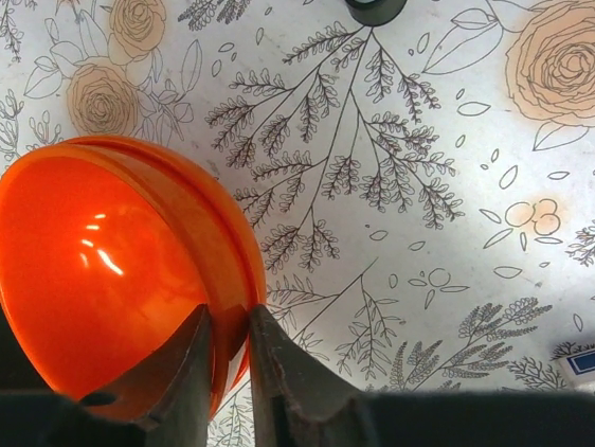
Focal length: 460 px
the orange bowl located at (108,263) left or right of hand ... left
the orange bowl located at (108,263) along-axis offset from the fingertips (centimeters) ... 4.6
